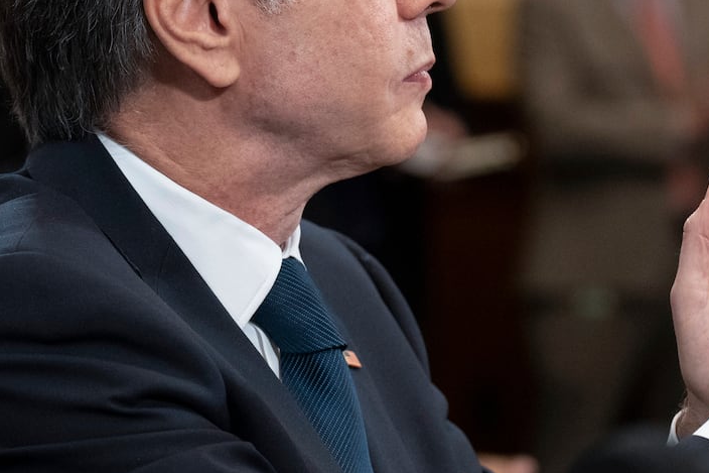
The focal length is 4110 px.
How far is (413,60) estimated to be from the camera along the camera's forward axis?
294cm

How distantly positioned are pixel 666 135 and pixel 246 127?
6656mm

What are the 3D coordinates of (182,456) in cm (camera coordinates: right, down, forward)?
(-10, 13, 239)

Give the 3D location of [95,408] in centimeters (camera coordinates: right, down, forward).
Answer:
(-15, 10, 242)

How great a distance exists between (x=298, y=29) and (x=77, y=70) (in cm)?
17

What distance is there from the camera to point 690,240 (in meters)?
2.88

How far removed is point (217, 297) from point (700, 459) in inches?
19.1

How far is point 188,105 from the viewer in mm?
2898

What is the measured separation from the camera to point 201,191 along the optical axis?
115 inches

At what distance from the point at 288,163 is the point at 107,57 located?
0.15 m

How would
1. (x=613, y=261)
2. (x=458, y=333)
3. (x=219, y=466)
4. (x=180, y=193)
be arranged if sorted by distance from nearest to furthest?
(x=219, y=466) → (x=180, y=193) → (x=613, y=261) → (x=458, y=333)

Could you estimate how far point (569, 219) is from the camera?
32.1 ft

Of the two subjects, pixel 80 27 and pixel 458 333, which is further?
pixel 458 333

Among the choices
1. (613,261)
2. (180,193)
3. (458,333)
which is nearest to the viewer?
(180,193)

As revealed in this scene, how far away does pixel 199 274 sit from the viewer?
2788mm

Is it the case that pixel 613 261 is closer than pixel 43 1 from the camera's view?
No

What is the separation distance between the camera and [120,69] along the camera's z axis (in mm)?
2899

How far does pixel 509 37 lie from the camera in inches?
468

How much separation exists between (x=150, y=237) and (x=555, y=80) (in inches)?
280

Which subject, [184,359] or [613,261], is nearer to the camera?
[184,359]

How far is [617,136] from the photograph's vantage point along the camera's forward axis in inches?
376

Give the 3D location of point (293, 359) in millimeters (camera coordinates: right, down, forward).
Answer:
(-42, 85, 2848)

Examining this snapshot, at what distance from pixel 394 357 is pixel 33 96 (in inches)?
16.2
